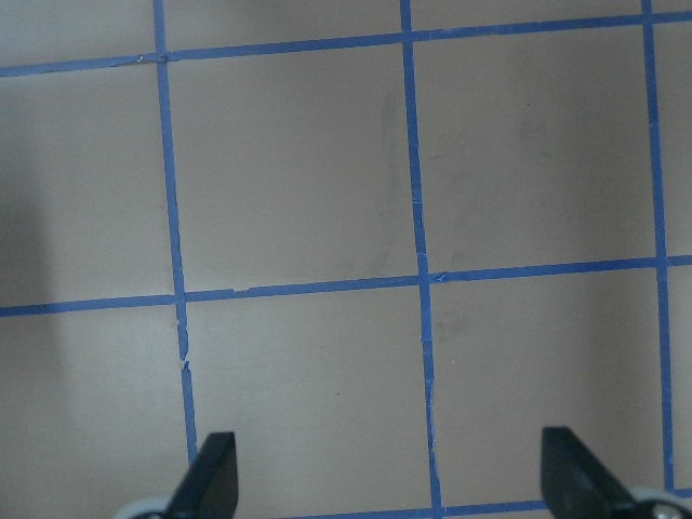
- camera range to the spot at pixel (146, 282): 498mm.
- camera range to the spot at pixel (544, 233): 492mm.
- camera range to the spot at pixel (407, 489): 503mm.
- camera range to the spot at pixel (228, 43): 488mm.
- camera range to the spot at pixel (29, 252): 498mm.
